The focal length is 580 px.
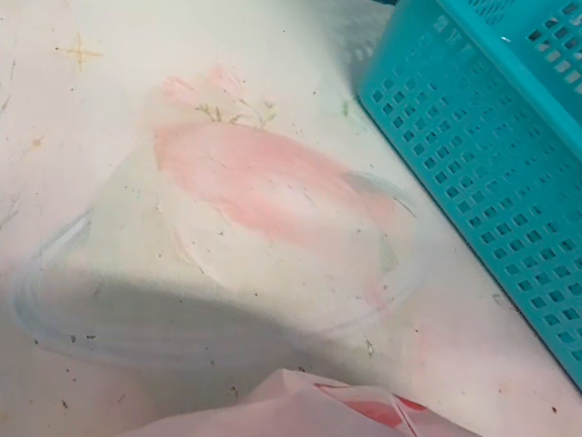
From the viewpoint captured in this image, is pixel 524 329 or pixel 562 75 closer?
pixel 524 329

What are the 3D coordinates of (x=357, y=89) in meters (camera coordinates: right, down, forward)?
(0.041, -0.088, 0.462)

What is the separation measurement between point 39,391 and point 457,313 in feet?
0.850

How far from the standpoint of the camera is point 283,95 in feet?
1.377

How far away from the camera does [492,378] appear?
0.397 meters

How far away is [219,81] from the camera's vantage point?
0.395 m

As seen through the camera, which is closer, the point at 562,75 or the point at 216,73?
the point at 216,73

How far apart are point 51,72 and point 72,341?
15.7cm

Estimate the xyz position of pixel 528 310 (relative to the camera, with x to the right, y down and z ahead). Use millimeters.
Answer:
(128, 50, 419)

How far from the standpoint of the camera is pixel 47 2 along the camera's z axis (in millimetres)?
349

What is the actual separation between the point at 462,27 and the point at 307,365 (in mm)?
193

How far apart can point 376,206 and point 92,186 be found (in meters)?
0.189

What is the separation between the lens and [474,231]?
424mm

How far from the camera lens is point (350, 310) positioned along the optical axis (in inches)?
14.38

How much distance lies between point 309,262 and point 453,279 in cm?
10.1

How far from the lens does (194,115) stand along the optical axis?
0.370 m

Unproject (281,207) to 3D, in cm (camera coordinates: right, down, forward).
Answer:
(-1.0, -0.5, 37.3)

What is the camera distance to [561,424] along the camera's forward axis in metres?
0.409

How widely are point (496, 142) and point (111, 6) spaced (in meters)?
0.245

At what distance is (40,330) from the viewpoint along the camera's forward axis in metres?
0.260
